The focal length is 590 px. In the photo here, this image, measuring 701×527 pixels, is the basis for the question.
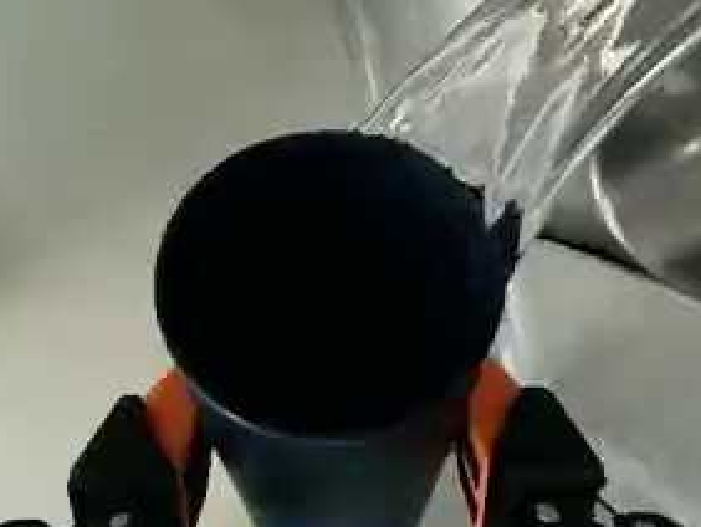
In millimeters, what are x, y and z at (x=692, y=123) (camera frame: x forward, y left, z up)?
(435, -244, 100)

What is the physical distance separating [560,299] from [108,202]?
0.377 metres

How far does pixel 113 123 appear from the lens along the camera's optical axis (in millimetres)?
425

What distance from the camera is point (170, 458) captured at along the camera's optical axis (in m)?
0.137

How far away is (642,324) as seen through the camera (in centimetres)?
44.0

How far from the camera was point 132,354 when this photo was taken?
488 millimetres

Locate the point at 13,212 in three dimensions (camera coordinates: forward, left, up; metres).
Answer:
(0.414, 0.239, 0.036)

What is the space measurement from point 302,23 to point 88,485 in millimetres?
414

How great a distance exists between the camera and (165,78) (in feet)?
1.417

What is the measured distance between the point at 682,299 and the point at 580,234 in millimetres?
90

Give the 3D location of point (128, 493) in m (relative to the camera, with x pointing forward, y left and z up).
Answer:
(0.122, 0.046, -0.048)

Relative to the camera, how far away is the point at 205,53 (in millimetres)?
439

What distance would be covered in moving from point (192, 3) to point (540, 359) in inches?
17.17

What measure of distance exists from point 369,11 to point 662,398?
365mm

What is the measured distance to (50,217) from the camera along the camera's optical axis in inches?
16.79

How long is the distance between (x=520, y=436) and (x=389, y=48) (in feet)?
1.299

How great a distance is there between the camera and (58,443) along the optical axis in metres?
0.484

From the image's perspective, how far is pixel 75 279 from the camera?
17.67 inches
